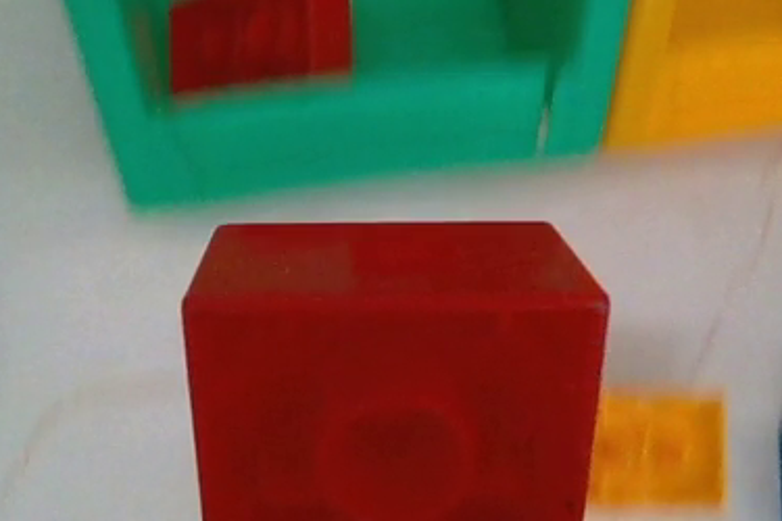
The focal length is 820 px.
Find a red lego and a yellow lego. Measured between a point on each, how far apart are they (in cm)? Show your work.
Red lego: at (393, 378), depth ≈ 5.8 cm
Yellow lego: at (657, 457), depth ≈ 21.7 cm
Offset in the image plane ≈ 8.4 cm
Depth offset = 21.7 - 5.8 = 15.9 cm
Distance = √(offset in the image plane² + depth offset²) = √(8.4² + 15.9²) = 18.0 cm
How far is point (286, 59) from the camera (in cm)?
21.3
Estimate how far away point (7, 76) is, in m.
0.23
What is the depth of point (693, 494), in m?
0.22
